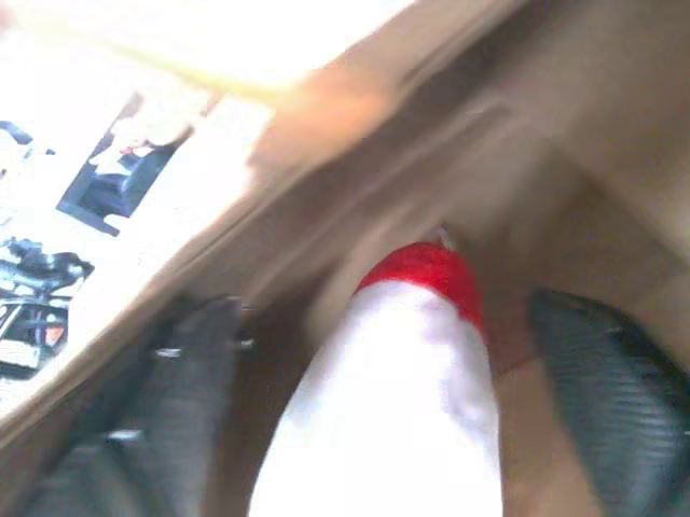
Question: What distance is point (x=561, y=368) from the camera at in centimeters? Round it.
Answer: 9

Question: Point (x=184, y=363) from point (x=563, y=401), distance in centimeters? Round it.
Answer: 7

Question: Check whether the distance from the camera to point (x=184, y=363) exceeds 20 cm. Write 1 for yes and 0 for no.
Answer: 0

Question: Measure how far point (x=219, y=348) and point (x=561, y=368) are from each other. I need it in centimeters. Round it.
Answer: 7

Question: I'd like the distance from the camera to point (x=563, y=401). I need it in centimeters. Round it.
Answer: 9

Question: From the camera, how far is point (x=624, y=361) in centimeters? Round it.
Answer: 7

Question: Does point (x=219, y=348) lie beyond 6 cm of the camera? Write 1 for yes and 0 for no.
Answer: 1

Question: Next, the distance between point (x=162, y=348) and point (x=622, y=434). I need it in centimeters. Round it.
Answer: 8

